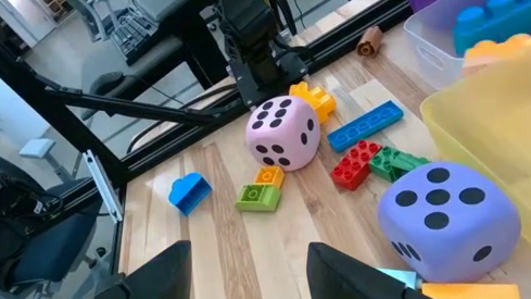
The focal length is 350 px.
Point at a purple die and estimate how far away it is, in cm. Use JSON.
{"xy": [450, 222], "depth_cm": 27.0}
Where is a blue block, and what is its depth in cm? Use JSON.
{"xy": [384, 115], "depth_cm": 46.2}
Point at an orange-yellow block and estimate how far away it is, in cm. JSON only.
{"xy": [321, 101], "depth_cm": 53.4}
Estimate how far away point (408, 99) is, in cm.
47.9
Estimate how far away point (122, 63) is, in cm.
106.0
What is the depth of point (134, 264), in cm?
56.8
